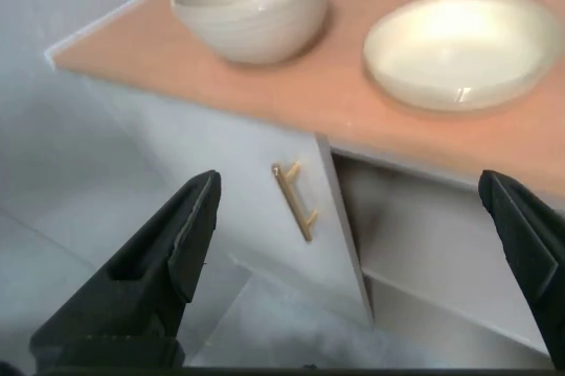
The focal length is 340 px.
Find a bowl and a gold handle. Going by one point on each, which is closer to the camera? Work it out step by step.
Bowl: pixel (459, 53), depth ≈ 30.5 cm
Gold handle: pixel (285, 178), depth ≈ 39.0 cm
Compare the depths: 30.5 < 39.0
Closer: bowl
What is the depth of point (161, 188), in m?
0.71
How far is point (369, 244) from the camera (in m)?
0.62
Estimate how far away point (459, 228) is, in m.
0.60
